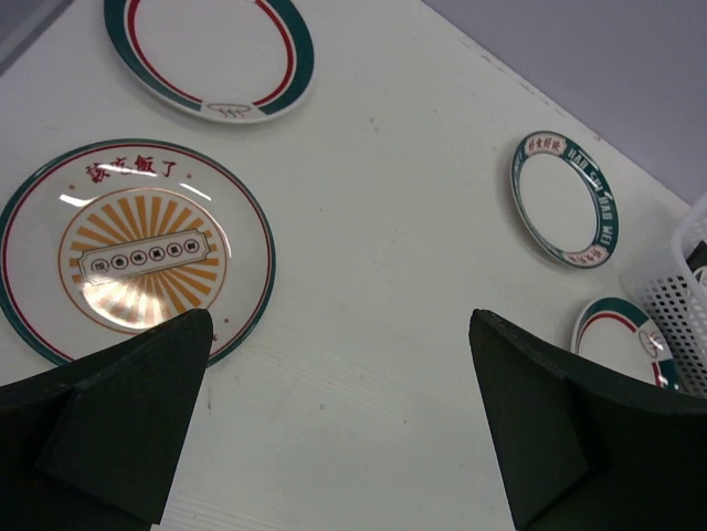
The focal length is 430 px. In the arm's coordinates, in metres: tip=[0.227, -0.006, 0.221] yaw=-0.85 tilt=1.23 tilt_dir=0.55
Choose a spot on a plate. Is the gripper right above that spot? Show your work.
Plate: pixel (188, 49)
Going straight down, the gripper lands at: (232, 370)
Error right in the picture ≈ -0.066 m
Error up in the picture ≈ 0.300 m
Picture right, in the arm's axes = (cos(yaw), sin(yaw)) = (cos(-0.85), sin(-0.85)) = (0.660, -0.751)
Picture up, in the arm's axes = (-sin(yaw), cos(yaw)) = (0.751, 0.660)
Move = error right · picture right + error up · picture up = -0.066 · (0.660, -0.751) + 0.300 · (0.751, 0.660) = (0.182, 0.248) m
Goal = tip + move = (0.227, -0.006) + (0.182, 0.248) = (0.409, 0.242) m
Distance to move = √(0.182² + 0.248²) = 0.308 m
Lined up (within 0.02 m)? 0.308 ≥ 0.02, so no
